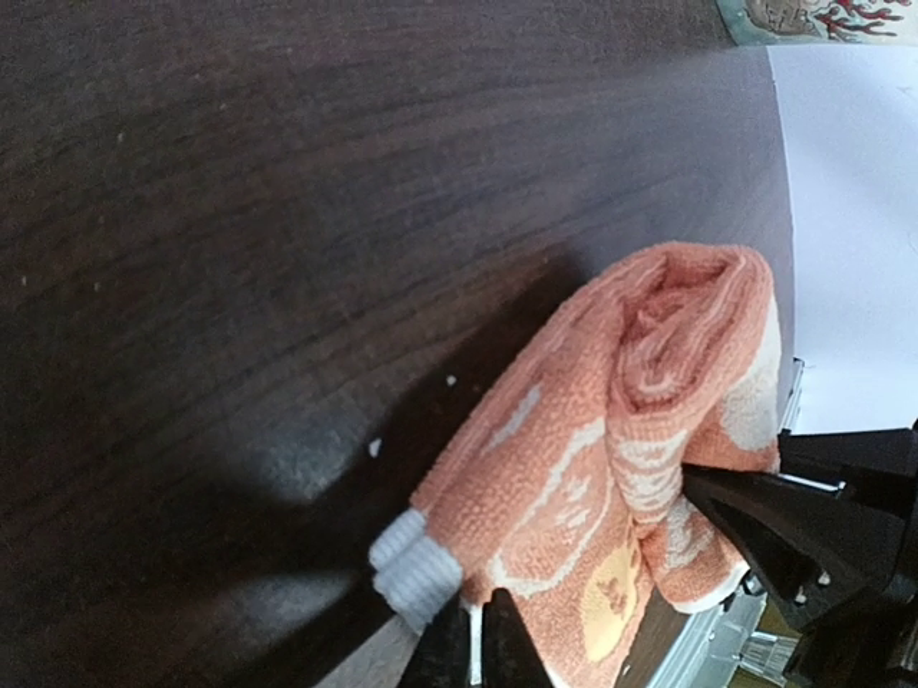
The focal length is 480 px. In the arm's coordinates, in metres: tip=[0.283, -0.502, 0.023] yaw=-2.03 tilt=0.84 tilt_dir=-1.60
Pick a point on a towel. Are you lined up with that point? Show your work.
Towel: pixel (552, 502)
Where the gripper would land if it went straight down: (435, 584)
Gap right in the image ≈ 0.018 m
Gap up in the image ≈ 0.021 m
Image right, in the arm's axes = (cos(yaw), sin(yaw)) = (cos(-2.03), sin(-2.03)) = (-0.443, -0.896)
Image up, in the arm's axes = (-sin(yaw), cos(yaw)) = (0.896, -0.443)
Move = gap right × image right + gap up × image up = 0.018 × (-0.443, -0.896) + 0.021 × (0.896, -0.443) = (0.011, -0.025) m
New position = tip + move = (0.283, -0.502) + (0.011, -0.025) = (0.294, -0.527) m
Length of the move = √(0.011² + (-0.025)²) = 0.027 m
Lined up (within 0.02 m)? 0.027 ≥ 0.02, so no
